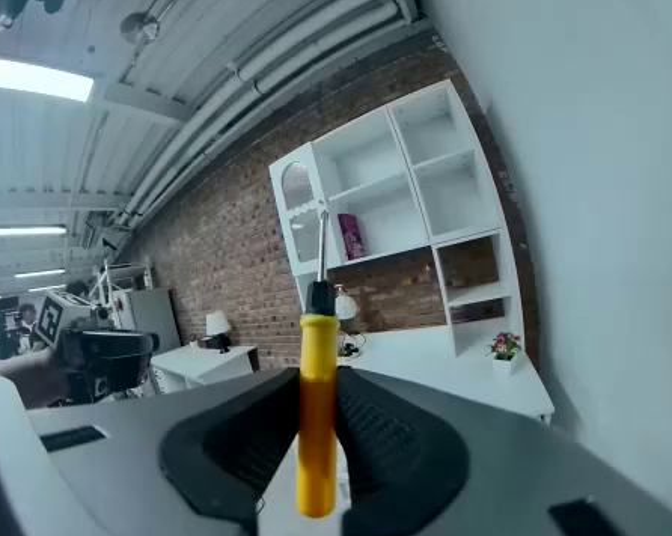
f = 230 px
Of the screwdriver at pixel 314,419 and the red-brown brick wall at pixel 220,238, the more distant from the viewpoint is the red-brown brick wall.
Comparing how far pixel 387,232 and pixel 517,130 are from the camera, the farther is pixel 387,232.
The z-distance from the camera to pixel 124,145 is 1580 millimeters.
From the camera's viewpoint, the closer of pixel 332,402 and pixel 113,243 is pixel 332,402.
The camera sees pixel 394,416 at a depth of 69 millimeters.
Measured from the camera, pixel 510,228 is 1002 millimeters away.
